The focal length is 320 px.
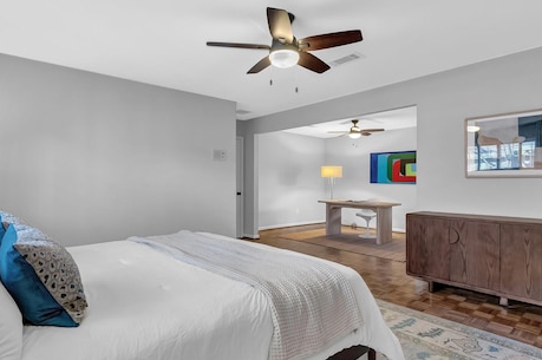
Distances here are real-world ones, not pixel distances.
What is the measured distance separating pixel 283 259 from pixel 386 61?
2.49 metres

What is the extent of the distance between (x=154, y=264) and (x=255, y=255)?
67cm

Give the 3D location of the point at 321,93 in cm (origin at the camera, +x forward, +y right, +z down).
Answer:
(468, 74, -125)

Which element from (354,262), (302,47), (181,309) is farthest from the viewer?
(354,262)

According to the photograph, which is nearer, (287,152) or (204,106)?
(204,106)

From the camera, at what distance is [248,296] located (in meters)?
1.53

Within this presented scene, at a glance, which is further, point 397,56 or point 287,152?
point 287,152

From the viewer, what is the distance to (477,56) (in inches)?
130

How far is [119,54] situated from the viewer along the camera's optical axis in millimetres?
3305

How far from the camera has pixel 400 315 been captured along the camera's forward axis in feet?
9.46

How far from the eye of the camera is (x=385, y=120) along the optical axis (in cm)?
651

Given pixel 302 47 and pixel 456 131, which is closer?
pixel 302 47

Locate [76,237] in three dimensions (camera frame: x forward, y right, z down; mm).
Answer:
(3675, -2181, 651)

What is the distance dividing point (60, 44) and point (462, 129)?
421 centimetres

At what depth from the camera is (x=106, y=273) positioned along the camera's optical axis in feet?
6.42

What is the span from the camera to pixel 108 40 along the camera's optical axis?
298cm

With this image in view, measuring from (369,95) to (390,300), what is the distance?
107 inches

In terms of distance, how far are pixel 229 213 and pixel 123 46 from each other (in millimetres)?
2774

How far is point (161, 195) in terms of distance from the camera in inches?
171

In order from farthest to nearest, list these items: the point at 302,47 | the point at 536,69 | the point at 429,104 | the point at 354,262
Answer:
1. the point at 354,262
2. the point at 429,104
3. the point at 536,69
4. the point at 302,47

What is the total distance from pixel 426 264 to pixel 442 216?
0.57 m

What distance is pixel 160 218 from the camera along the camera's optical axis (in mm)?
4334

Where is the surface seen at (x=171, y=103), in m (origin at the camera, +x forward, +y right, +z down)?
(4.45, -1.35, -1.05)
